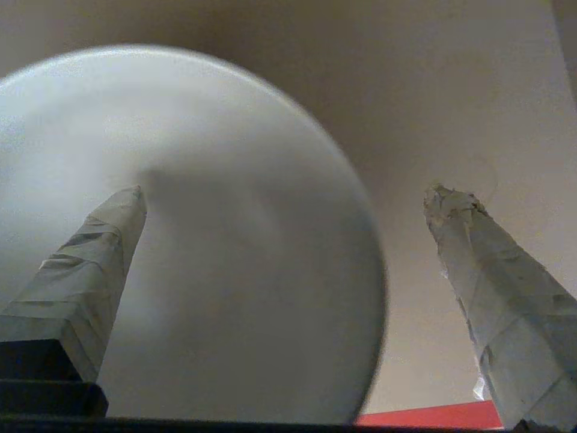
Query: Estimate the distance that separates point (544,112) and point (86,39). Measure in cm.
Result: ~19.8cm
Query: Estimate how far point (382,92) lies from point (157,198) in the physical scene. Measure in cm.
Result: ~10.3cm
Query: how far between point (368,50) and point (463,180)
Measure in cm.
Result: ~6.8cm
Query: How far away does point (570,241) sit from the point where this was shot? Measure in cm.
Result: ~16.3cm
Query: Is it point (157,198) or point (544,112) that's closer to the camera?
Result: point (157,198)
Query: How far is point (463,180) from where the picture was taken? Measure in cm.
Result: ~16.3cm
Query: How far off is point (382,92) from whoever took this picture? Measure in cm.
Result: ~16.8cm
